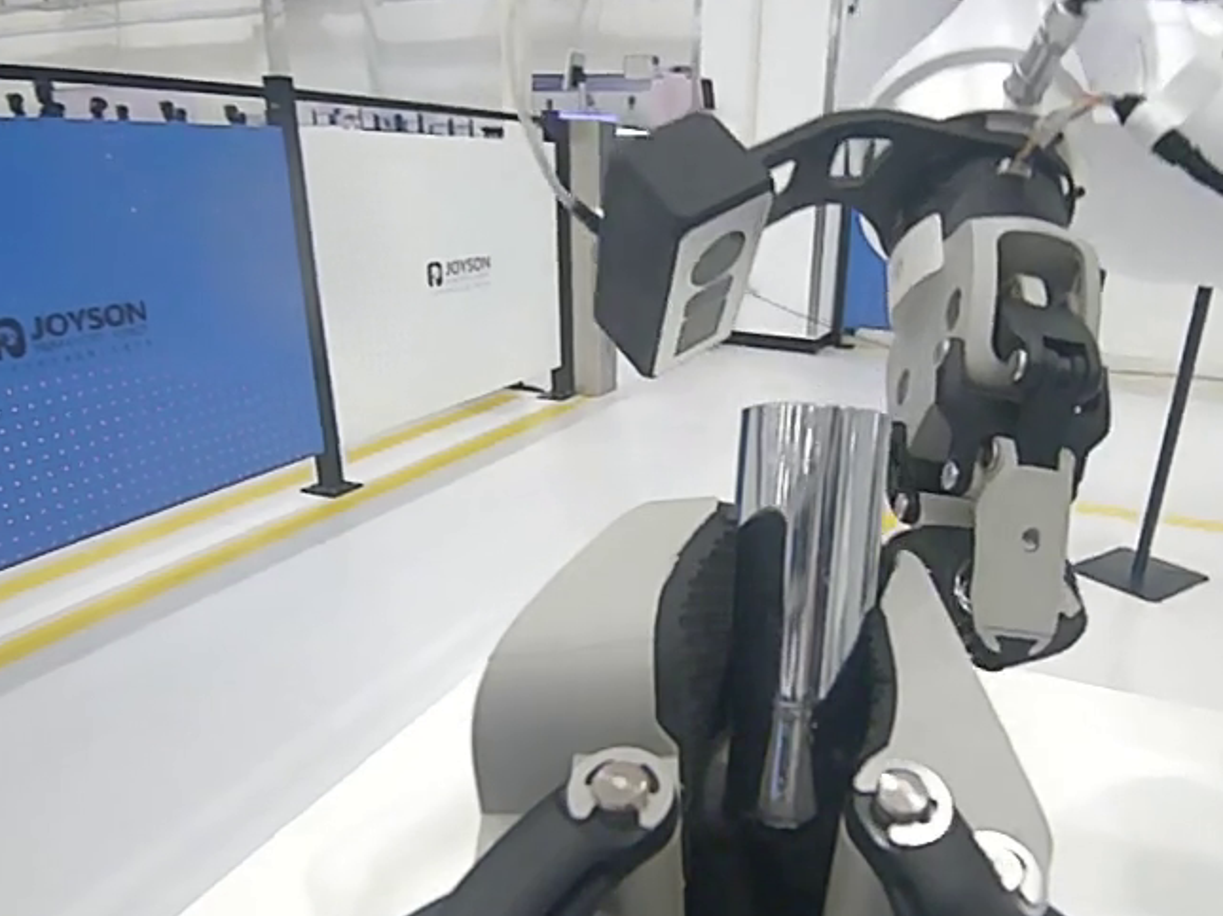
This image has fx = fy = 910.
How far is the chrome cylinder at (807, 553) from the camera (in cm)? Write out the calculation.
True size ≈ 4.8 cm
Edge pixels: (798, 826), (813, 404)
Size in pixels = √((813 − 798)² + (826 − 404)²) = 422 px
Distance = focal length × true size / size in pixels = 910 × 4.8 / 422 = 10.4 cm
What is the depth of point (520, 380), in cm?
390.0
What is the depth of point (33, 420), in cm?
200.3
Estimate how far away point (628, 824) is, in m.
0.081
